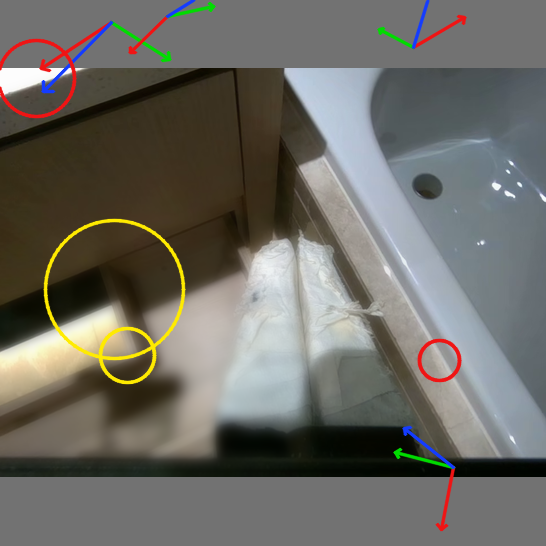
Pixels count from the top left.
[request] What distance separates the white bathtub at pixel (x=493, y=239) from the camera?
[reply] 85.7 cm
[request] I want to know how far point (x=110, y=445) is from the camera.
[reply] 70.3 cm
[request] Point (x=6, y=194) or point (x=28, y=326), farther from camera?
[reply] Point (x=28, y=326)
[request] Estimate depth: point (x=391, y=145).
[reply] 85.9 cm
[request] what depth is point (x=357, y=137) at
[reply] 52.4 cm
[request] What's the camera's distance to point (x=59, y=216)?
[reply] 46.0 cm
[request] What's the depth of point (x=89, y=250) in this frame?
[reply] 57.6 cm
